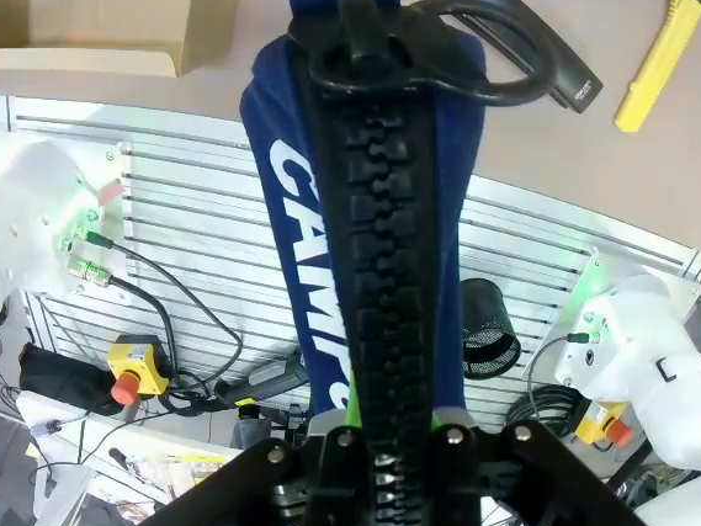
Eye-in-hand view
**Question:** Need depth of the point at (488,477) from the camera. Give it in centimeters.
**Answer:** 10.0 cm

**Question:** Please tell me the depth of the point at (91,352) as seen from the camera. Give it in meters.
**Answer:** 0.631 m

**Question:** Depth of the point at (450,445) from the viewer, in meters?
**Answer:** 0.101 m

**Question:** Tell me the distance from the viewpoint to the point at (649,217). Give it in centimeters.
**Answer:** 33.1 cm

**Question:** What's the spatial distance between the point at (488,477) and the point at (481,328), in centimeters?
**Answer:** 41.4 cm

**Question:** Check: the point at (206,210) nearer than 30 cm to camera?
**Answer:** no

